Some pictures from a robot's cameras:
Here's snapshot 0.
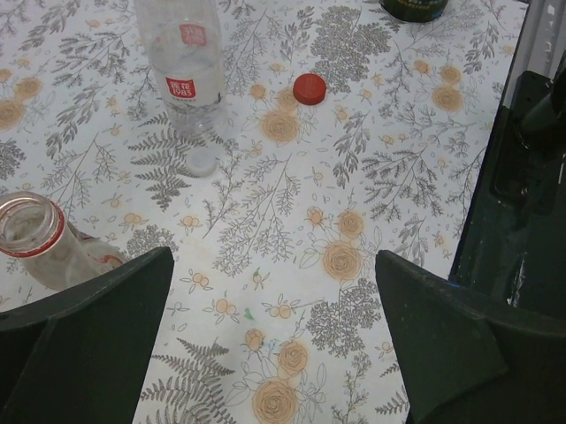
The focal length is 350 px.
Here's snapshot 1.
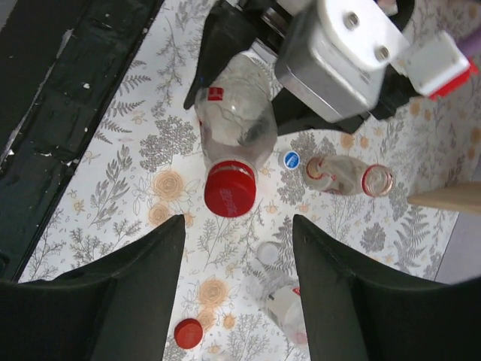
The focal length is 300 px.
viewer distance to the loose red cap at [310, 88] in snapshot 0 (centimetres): 42
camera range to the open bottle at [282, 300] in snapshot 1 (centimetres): 38
